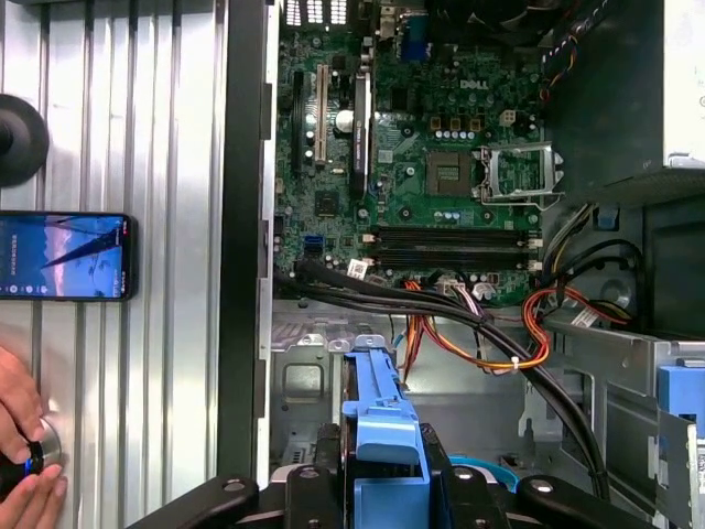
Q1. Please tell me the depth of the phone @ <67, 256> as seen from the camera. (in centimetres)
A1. Somewhere near 38.4 centimetres.

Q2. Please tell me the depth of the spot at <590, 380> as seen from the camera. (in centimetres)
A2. Somewhere near 31.8 centimetres.

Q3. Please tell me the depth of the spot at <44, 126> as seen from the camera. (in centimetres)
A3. Somewhere near 39.5 centimetres.

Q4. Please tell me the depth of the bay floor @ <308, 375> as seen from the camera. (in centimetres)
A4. Somewhere near 40.2 centimetres.

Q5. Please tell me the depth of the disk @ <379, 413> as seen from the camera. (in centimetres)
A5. Somewhere near 14.1 centimetres.

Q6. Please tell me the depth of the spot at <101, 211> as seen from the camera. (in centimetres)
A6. Somewhere near 39.7 centimetres.

